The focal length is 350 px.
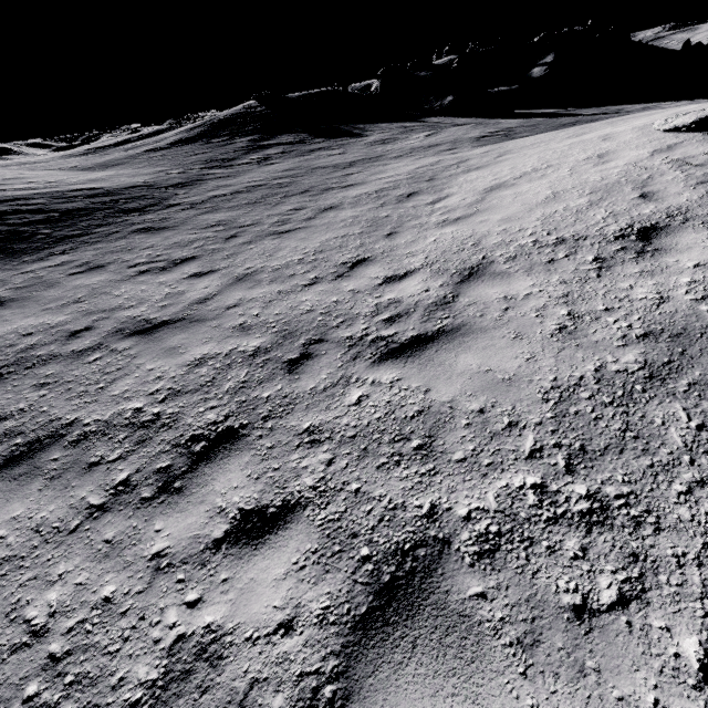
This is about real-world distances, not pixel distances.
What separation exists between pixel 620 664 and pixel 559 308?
311 centimetres

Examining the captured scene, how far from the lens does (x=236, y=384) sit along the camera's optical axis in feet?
13.7

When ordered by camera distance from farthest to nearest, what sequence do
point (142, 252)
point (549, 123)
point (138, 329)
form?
point (549, 123) > point (142, 252) > point (138, 329)

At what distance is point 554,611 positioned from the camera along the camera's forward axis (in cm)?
192

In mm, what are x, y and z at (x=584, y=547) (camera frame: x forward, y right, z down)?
(2137, 1392, 1165)

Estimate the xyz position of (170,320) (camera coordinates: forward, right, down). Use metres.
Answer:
(5.75, -2.97, -0.55)

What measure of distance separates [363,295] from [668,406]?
3.74 meters

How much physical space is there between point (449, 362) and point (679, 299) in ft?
7.55

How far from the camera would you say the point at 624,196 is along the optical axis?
222 inches

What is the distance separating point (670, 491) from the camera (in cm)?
228

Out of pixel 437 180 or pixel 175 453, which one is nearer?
pixel 175 453

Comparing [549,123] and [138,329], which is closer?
[138,329]

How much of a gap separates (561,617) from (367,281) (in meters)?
4.72

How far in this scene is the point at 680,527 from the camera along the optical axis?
2113 millimetres

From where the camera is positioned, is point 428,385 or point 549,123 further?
point 549,123

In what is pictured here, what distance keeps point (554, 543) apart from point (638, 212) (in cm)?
520

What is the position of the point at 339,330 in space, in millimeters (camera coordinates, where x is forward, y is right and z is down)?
(4742, -200, -319)

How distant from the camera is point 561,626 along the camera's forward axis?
1.87 metres

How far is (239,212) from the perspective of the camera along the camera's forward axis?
34.3ft

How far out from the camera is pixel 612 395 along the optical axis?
288 centimetres

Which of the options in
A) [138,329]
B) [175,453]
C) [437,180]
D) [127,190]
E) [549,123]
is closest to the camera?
[175,453]

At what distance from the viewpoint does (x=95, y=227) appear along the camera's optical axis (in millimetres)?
10844

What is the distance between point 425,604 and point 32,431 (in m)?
4.56
